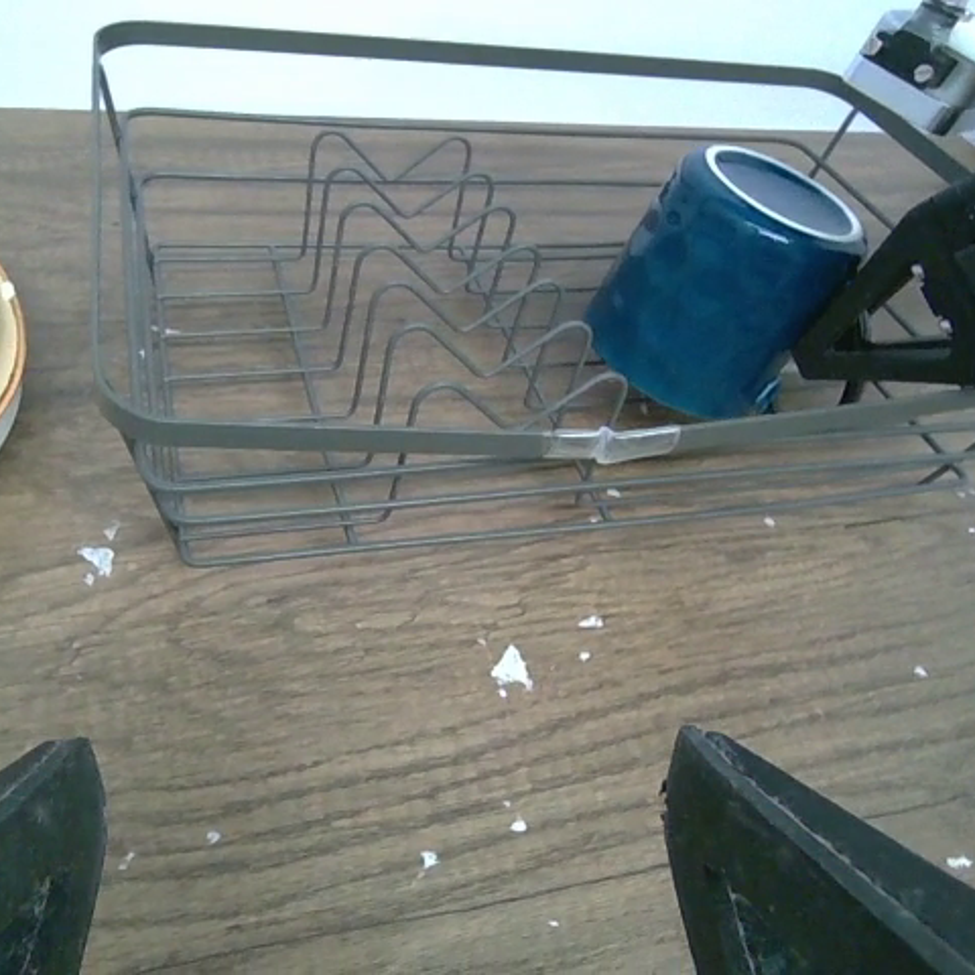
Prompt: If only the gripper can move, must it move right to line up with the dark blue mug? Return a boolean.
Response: True

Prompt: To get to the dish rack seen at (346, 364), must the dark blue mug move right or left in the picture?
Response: Left

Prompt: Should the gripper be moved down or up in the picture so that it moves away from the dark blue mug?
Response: Down

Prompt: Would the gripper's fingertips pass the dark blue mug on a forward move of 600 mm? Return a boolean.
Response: True

